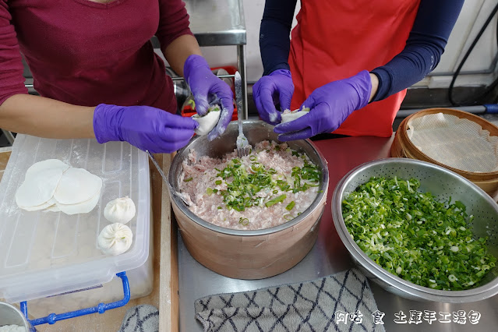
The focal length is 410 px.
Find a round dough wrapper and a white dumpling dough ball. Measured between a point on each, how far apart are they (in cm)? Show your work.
Round dough wrapper: at (38, 187), depth ≈ 68.5 cm
White dumpling dough ball: at (115, 238), depth ≈ 61.2 cm
Gap across the image ≈ 17.1 cm
Depth gap = 68.5 − 61.2 = 7.3 cm
Straight-line distance = √(gap across the image² + depth gap²) = √(17.1² + 7.3²) = 18.6 cm
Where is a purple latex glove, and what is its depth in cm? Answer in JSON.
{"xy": [143, 127], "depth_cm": 72.0}
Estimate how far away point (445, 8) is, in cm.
80.9
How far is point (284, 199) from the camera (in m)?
0.752
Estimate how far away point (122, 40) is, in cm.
83.2
